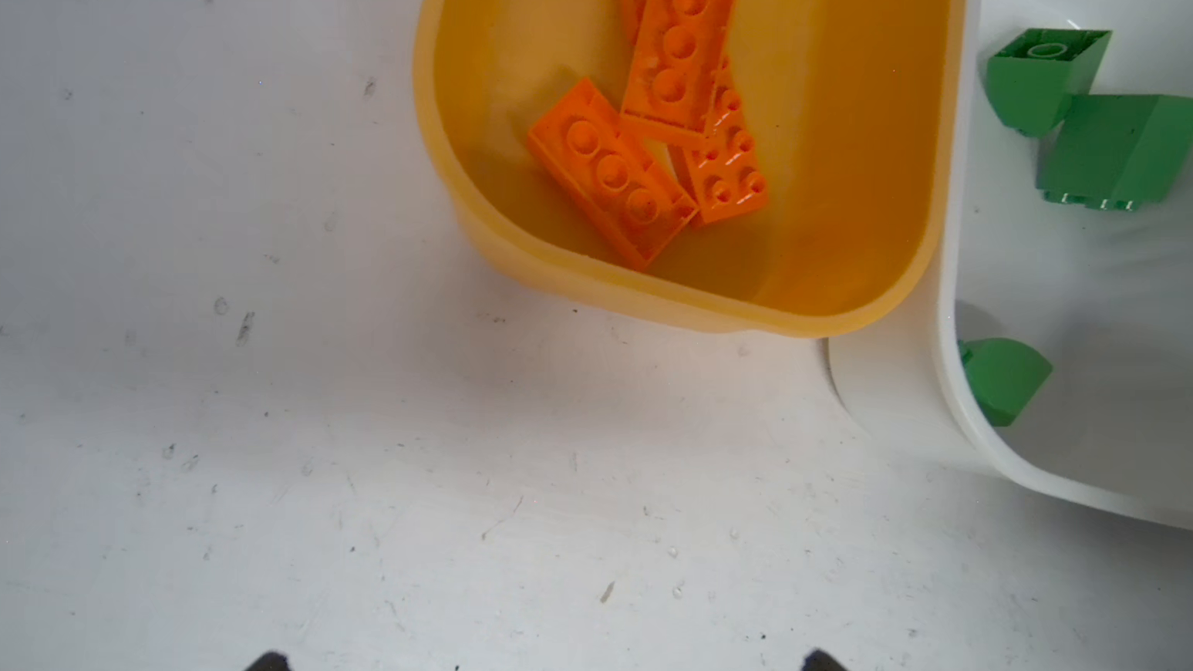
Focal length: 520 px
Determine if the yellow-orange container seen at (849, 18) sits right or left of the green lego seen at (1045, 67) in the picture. left
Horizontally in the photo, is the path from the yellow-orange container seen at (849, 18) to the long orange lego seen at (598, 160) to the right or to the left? left
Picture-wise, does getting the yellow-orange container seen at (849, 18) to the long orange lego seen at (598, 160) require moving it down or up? down
